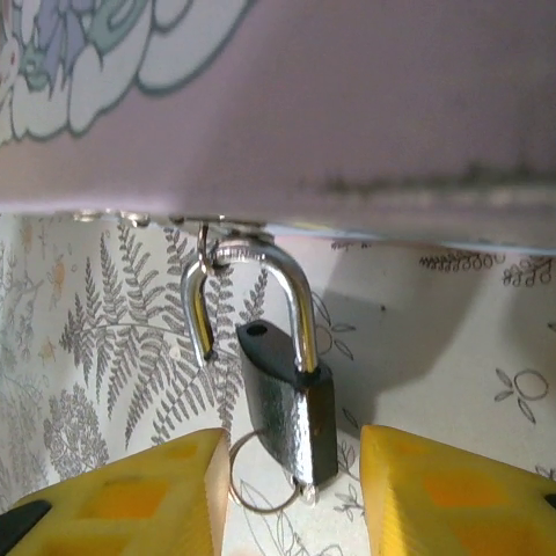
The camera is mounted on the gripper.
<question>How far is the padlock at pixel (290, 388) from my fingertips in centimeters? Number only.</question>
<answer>1.3</answer>
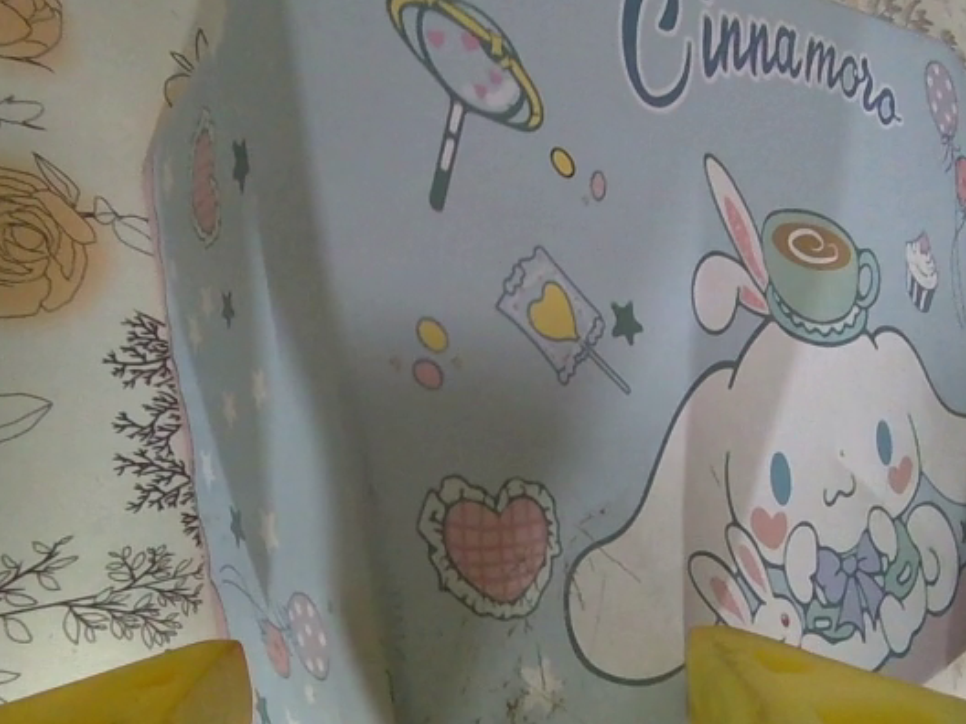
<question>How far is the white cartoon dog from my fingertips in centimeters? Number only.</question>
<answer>6.4</answer>
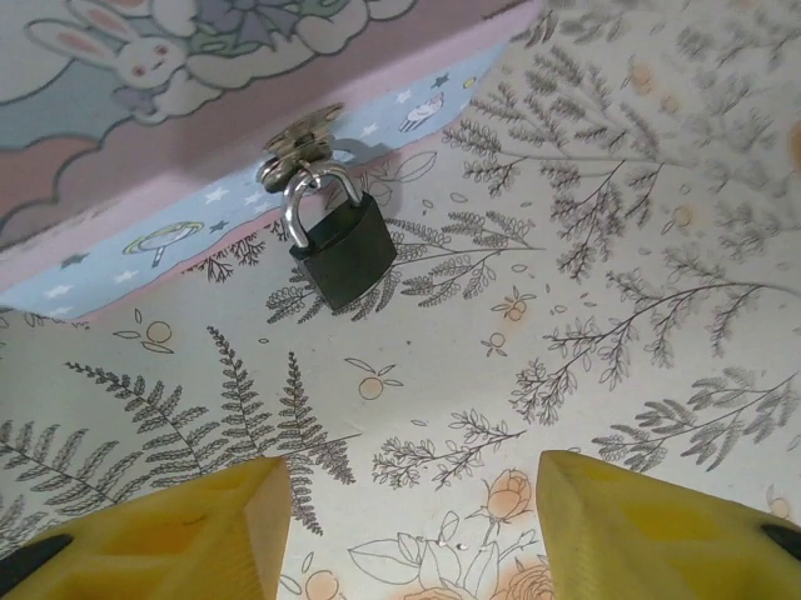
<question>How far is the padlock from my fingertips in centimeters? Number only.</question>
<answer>8.0</answer>
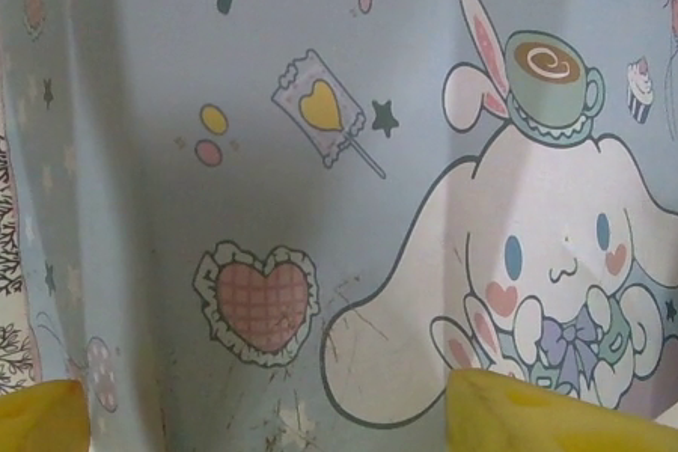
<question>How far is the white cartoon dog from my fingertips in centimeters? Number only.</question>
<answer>5.9</answer>
